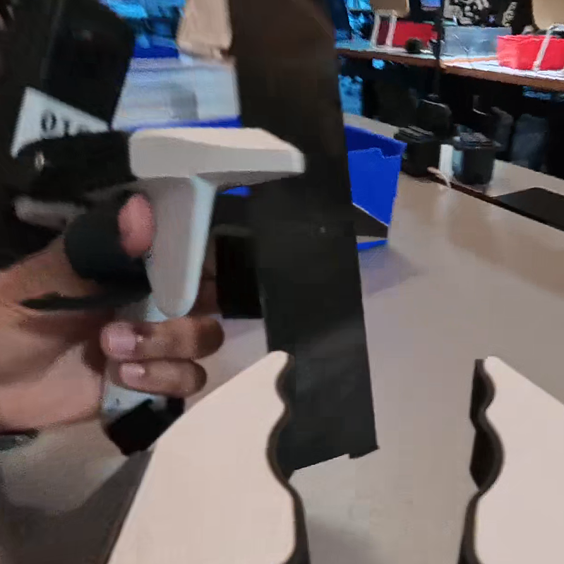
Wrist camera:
How far back from the spot at (171,554) is the spot at (140,114) along the optical axis? Use cm.
88.3 cm
Depth estimate for the spot at (325,477), please. Use cm.
27.3 cm
What's the camera depth reading for the spot at (337,96)? Use cm.
22.8 cm
What's the straight distance from the spot at (366,176) over to the spot at (325,477)? Use cm.
32.0 cm
dist the spot at (559,382) to the spot at (82,336)? Use cm.
29.5 cm
What's the distance from my viewpoint to the spot at (559,382)? Use cm.
32.4 cm
From this vantage point, how far off is the spot at (366,176)? Use cm.
50.9 cm
